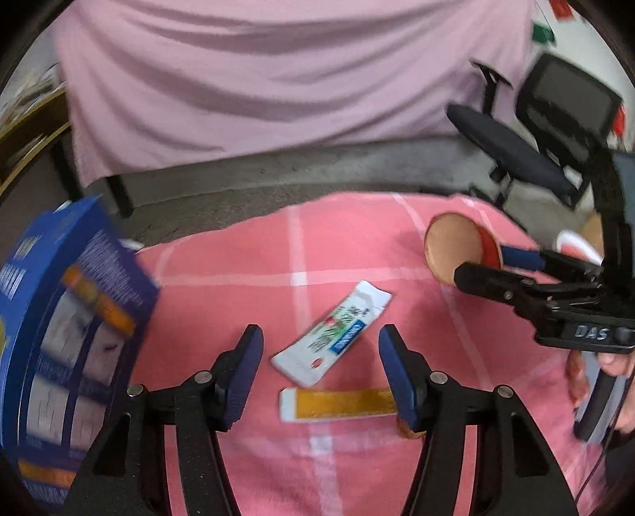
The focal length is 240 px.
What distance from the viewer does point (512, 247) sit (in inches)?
6.08

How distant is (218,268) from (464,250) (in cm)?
15.9

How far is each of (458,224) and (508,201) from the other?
1.508 metres

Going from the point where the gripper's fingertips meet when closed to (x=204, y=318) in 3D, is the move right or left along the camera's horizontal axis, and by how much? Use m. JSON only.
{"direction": "left", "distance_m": 0.063}

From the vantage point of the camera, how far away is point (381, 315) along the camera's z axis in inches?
5.31

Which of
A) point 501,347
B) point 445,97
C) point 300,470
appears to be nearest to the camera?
point 300,470

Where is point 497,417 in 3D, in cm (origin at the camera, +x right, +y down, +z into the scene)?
(5.3, 4.5, 4.7)

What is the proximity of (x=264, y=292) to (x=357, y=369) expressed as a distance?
6.8cm

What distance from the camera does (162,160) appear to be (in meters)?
0.667

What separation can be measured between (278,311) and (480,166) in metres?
1.401

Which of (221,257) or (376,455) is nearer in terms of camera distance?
(376,455)

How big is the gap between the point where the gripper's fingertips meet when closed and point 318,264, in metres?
0.044

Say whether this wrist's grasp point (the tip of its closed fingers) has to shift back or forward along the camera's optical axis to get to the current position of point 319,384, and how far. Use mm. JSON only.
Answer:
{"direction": "back", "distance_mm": 25}

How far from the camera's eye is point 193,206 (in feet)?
2.986

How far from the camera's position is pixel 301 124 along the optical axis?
0.721 m

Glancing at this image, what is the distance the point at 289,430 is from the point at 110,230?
122 mm

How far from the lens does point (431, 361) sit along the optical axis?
0.389ft

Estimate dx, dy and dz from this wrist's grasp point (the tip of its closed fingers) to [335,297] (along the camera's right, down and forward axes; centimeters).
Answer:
(1.0, -1.7, 1.0)

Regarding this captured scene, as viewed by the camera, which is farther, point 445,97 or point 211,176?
point 211,176

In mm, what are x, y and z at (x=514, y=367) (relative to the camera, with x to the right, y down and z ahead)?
(130, 66, 111)

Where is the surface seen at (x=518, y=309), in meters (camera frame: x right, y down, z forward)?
(0.104, 0.021, 0.093)

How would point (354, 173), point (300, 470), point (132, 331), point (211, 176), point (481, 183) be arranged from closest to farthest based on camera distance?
point (300, 470) < point (132, 331) < point (211, 176) < point (354, 173) < point (481, 183)

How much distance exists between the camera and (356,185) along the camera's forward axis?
103.7 cm

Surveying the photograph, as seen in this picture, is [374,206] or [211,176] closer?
[374,206]

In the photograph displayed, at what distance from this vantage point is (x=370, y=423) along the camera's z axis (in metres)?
0.094

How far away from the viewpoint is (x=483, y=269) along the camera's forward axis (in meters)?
0.112

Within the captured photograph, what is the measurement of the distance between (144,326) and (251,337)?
0.071 m
